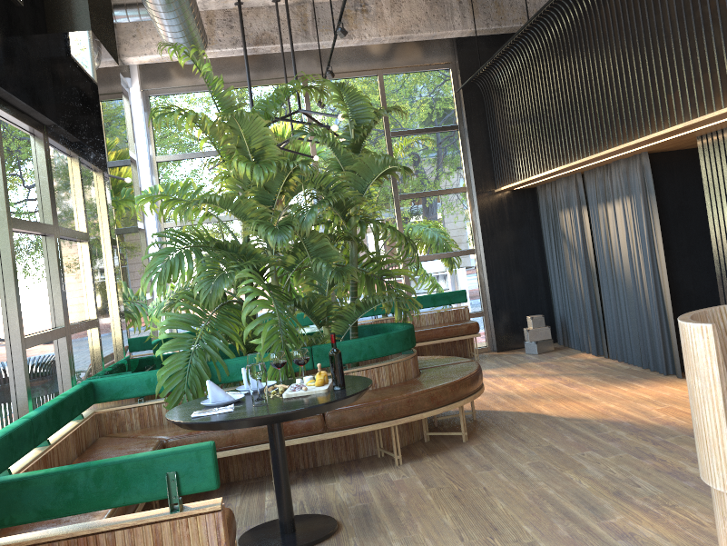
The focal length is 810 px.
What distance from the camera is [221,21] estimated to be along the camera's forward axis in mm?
9191

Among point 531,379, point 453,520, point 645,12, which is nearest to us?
point 453,520

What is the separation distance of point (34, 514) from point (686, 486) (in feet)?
10.3

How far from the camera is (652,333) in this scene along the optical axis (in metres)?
7.38

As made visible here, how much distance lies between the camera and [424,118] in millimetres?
10333

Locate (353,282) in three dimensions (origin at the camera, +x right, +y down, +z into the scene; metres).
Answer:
(-0.08, 0.08, 6.73)

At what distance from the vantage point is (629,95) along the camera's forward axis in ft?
20.3

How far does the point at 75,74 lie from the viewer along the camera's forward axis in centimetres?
576

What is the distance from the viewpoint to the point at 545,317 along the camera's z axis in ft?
33.8

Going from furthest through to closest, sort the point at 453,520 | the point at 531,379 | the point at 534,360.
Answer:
the point at 534,360 → the point at 531,379 → the point at 453,520

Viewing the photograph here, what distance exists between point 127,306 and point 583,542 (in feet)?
11.9

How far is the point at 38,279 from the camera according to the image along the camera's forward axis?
17.8 feet

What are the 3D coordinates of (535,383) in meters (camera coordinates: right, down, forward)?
(1.65, 1.06, 7.74)

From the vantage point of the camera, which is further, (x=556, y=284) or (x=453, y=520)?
(x=556, y=284)

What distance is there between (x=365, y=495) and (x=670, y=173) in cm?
424

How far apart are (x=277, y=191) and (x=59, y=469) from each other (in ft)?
12.1

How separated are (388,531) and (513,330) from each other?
20.5ft

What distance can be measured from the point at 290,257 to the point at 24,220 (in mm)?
2090

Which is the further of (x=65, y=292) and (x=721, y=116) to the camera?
(x=65, y=292)

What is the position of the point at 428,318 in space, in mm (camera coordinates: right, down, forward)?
(828, 568, 10178)

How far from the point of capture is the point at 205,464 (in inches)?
116

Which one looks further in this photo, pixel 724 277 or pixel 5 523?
pixel 724 277

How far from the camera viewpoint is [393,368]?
603 centimetres
